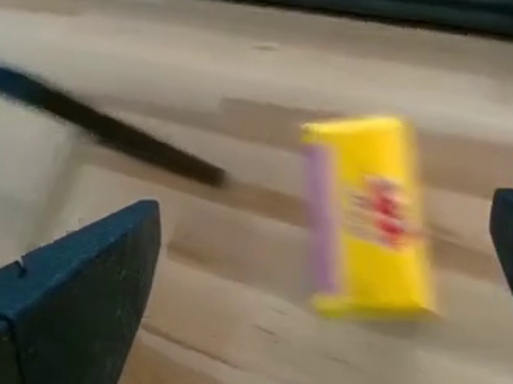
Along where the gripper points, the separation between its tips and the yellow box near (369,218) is 0.064 m.
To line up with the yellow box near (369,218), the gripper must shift right.
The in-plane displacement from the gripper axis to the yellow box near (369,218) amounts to 0.023 m to the right and 0.040 m down.
